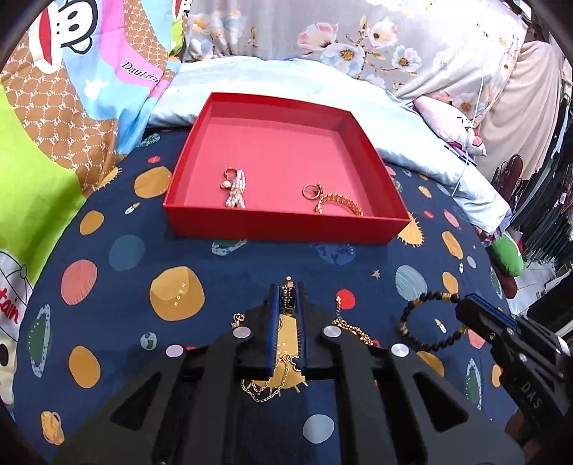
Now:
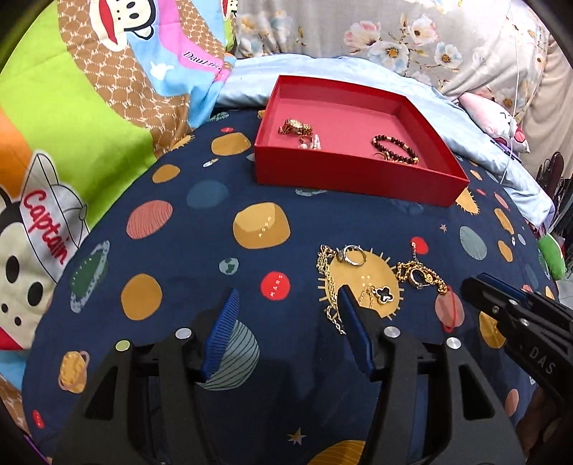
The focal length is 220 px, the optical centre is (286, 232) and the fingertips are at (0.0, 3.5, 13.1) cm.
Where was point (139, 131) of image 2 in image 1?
[65, 174]
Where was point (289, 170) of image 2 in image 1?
[205, 224]
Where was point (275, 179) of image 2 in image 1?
[193, 232]
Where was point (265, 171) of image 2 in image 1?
[181, 226]
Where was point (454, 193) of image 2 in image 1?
[393, 232]
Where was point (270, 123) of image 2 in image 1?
[193, 156]
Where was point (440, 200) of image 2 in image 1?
[376, 240]
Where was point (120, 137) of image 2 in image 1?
[45, 188]
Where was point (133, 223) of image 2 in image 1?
[65, 286]
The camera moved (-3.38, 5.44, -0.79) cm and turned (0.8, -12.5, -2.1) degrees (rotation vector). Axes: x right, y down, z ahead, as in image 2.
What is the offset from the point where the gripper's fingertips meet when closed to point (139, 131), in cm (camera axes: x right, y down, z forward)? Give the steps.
Same point in image 1: (65, 174)
Lens distortion: too large to triangulate
Estimated depth ≈ 21.8 cm
Right of the camera ≈ -19.2 cm
Down from the camera ≈ -13.3 cm
Offset = (right, down, depth) - fingertips = (-19.2, -13.3, 21.8) - (0.0, 3.5, 13.1) = (-19.2, -16.8, 8.7) cm
Between the fingers? no
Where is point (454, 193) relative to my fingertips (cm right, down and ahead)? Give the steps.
Same point in image 1: (393, 232)
Lens distortion: too large to triangulate
Estimated depth ≈ 20.0 cm
Right of the camera ≈ 19.6 cm
Down from the camera ≈ -4.5 cm
Offset = (right, down, depth) - fingertips = (19.6, -4.5, 20.0) - (0.0, 3.5, 13.1) = (19.6, -8.0, 6.9) cm
Between the fingers? no
